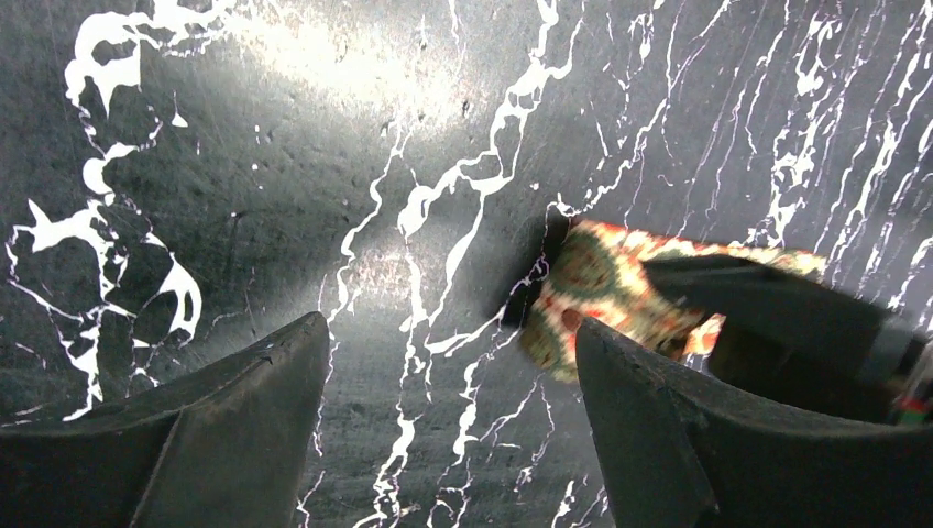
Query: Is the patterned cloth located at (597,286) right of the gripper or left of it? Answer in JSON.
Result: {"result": "right"}
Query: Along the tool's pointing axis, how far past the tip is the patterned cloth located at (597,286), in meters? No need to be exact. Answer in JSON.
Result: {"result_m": 0.04}
